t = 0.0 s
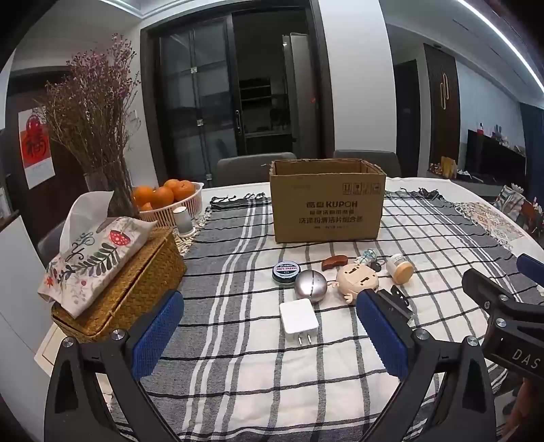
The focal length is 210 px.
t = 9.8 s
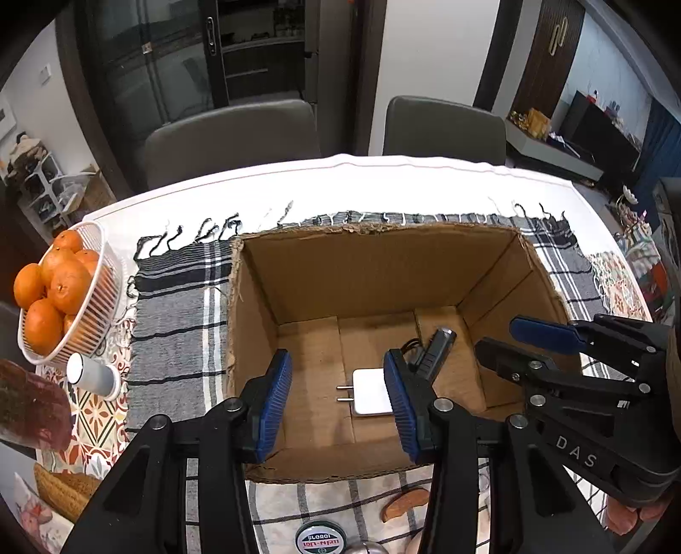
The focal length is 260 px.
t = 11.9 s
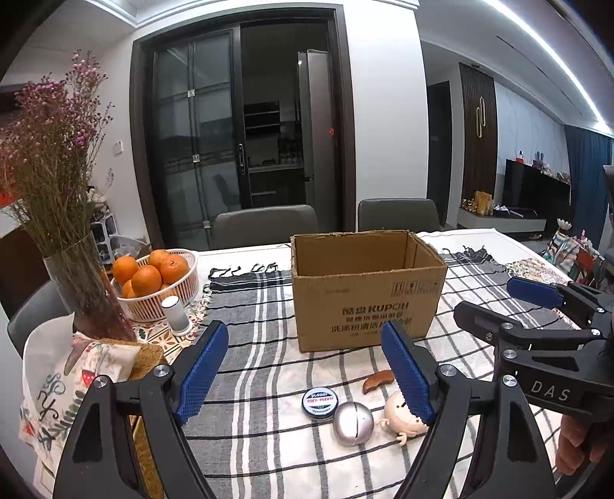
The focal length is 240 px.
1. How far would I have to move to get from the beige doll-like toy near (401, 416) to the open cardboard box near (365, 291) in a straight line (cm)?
17.4
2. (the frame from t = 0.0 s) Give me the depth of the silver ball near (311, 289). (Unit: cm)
29.3
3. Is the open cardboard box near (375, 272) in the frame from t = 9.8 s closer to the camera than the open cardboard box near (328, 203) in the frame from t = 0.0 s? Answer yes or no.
Yes
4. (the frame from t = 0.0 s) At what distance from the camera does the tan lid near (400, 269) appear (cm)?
29.0
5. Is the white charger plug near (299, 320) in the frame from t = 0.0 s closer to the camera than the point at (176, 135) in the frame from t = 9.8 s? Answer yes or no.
Yes
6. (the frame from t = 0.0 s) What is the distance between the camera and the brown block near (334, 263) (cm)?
36.5
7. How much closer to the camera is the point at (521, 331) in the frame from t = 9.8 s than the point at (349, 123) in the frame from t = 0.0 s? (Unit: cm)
128.8
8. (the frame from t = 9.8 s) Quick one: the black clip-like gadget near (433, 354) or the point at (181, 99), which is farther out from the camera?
point at (181, 99)
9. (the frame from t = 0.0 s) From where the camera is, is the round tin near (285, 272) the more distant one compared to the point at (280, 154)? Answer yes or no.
No
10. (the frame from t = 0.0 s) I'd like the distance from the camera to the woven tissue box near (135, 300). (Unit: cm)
23.4
